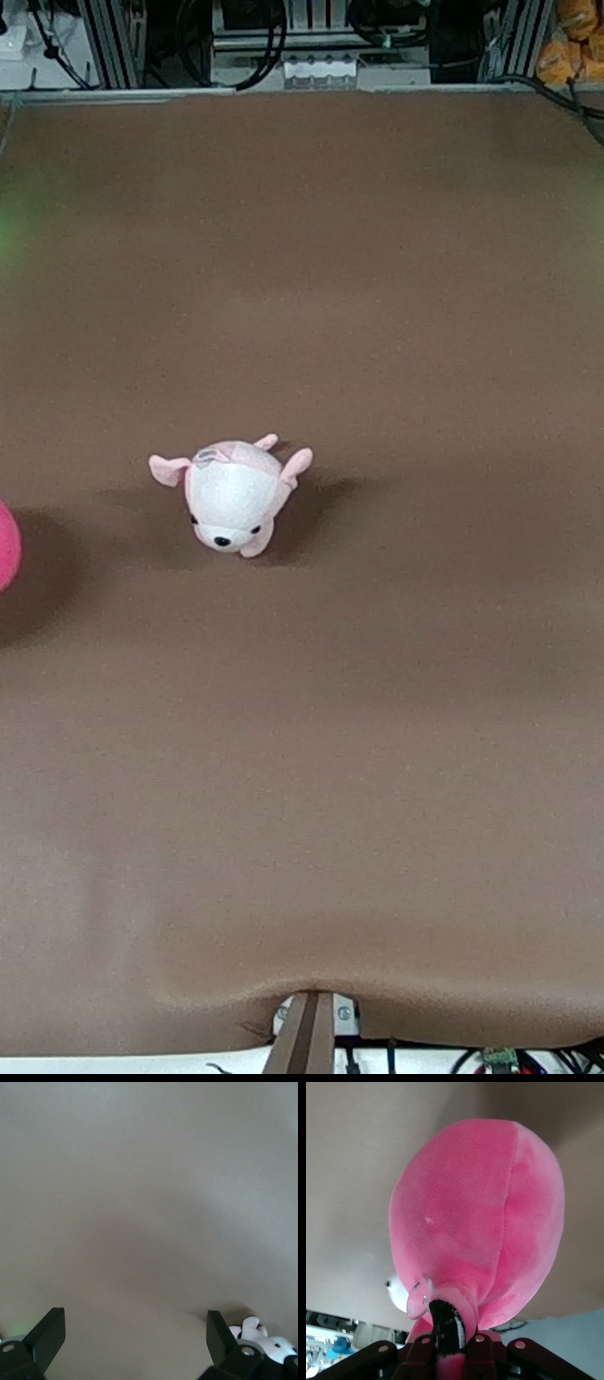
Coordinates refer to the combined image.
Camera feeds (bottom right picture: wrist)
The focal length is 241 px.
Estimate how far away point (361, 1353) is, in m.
0.10
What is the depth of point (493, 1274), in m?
0.14
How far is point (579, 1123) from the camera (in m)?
0.30
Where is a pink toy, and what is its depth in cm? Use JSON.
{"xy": [481, 1219], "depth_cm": 14.0}
